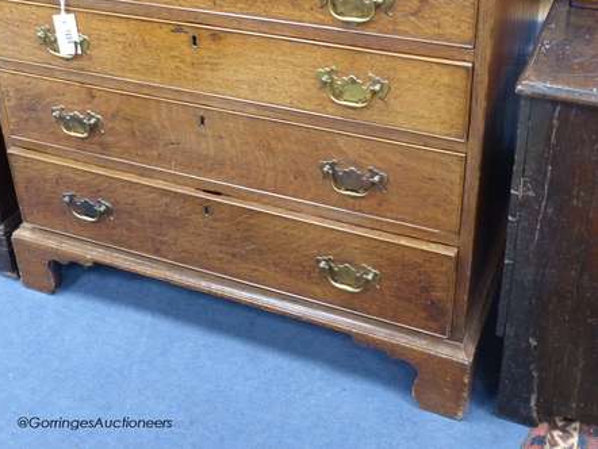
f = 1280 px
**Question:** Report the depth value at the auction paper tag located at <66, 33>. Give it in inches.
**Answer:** 85.7

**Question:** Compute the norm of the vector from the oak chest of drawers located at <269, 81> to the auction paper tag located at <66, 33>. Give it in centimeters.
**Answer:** 37.5

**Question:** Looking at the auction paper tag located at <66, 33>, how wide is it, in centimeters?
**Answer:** 3.7

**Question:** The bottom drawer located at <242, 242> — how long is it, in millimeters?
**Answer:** 792

